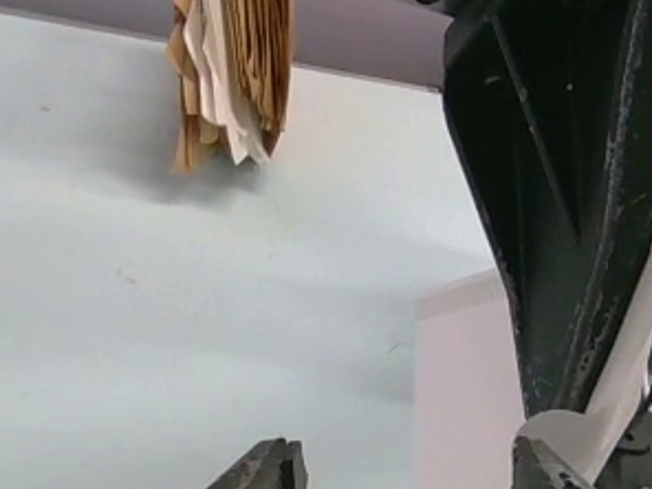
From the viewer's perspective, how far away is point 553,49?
0.16m

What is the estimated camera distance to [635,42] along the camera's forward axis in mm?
138

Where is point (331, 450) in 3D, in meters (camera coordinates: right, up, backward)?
(0.004, -0.135, -0.556)

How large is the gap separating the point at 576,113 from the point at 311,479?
1.394 ft

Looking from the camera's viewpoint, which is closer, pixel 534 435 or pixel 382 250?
pixel 534 435

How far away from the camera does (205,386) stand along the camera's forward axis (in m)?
0.58

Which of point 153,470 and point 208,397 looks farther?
point 208,397

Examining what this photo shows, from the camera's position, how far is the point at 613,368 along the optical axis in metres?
0.15

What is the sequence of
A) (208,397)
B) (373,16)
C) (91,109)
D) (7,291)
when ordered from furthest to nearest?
1. (373,16)
2. (91,109)
3. (7,291)
4. (208,397)

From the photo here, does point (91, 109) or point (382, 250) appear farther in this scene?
point (91, 109)

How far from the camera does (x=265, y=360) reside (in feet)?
1.96

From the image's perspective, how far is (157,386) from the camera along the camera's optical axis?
57.6cm

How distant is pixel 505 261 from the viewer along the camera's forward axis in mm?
174

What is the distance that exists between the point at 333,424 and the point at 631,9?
0.46 m

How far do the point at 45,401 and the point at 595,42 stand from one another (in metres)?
0.48

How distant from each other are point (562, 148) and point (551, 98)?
10 mm

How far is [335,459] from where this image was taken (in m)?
0.55

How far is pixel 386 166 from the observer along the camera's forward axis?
0.73 meters

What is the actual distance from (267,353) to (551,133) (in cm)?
45.8

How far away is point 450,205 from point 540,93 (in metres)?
0.55

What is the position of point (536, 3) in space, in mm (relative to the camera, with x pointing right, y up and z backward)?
(39, 44, -162)

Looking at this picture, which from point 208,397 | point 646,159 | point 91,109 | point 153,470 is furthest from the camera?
point 91,109

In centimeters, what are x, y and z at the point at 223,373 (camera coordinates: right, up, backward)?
(-6.9, -8.8, -58.7)
